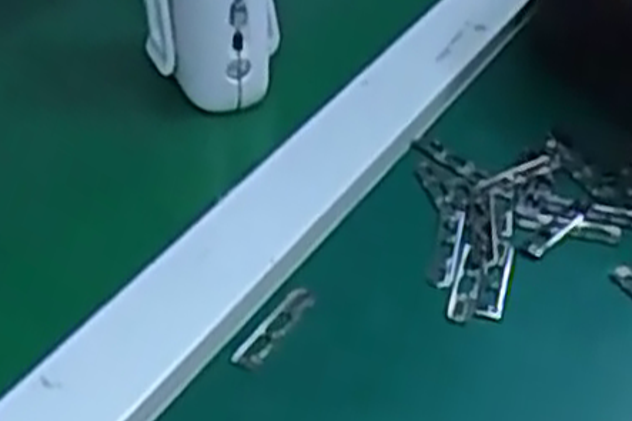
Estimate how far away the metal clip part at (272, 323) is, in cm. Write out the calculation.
Endpoints: (309, 291), (239, 367)
Actual size ≈ 3.7 cm
Apparent size = √((309 − 239)² + (367 − 291)²) = 103 px
Focal length ≈ 1100 px
Depth = focal length × actual size / apparent size = 1100 × 3.7 / 103 = 39.5 cm
